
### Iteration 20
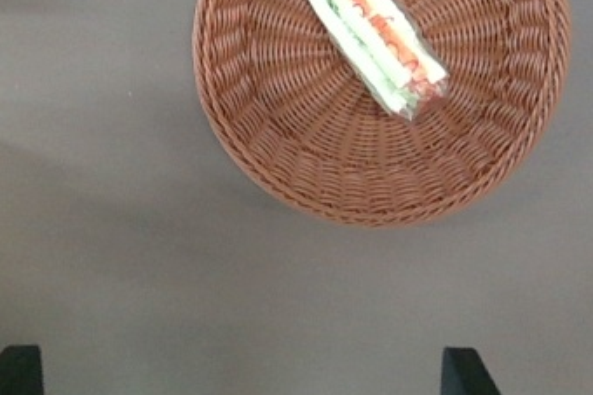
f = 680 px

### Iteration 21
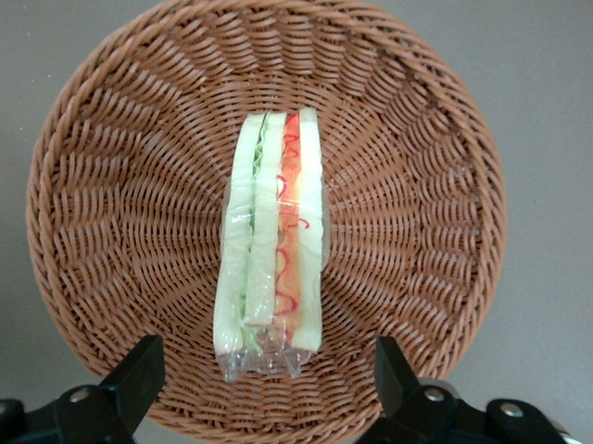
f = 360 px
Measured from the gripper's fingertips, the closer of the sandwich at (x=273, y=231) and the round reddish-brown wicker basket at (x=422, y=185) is the sandwich.
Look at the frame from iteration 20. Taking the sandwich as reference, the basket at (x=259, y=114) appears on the left side in the photo.
